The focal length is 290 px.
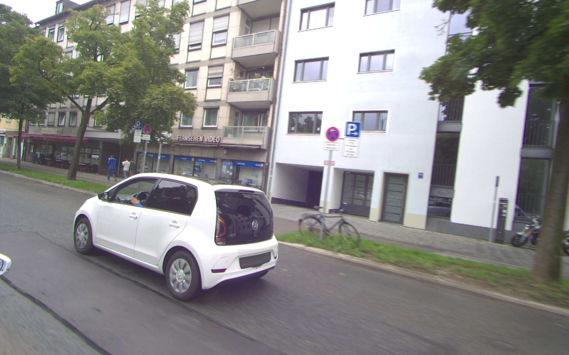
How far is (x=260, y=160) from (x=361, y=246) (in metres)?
11.0

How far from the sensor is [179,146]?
69.7 feet

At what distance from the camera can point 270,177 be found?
1696cm

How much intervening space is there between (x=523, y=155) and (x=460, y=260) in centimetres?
764

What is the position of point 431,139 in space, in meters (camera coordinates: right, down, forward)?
(6.55, -2.00, 13.14)

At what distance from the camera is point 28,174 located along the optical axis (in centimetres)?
1764

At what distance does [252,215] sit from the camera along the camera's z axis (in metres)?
3.48

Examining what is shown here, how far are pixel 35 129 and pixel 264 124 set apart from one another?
1192 inches

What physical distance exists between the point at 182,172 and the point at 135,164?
11.5ft

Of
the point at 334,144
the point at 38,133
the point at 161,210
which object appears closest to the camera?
the point at 161,210

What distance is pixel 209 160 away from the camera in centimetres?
1983

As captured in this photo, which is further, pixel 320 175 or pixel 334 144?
pixel 320 175

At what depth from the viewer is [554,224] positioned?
5841 mm

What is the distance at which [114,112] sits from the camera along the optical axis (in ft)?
39.1

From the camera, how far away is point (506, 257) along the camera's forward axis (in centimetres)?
865

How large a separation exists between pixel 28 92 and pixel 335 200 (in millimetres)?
21971

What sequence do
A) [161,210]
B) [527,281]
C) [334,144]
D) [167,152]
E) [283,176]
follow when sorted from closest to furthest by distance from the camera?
[161,210], [527,281], [334,144], [283,176], [167,152]

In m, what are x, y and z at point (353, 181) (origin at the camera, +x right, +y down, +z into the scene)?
(3.78, -0.23, 16.46)

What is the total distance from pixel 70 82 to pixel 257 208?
55.3ft

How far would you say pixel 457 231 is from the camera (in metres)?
12.5

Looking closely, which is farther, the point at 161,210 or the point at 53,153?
the point at 53,153

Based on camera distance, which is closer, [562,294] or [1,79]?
[562,294]

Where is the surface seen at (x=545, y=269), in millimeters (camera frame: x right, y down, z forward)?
(5207, 1623, 5870)
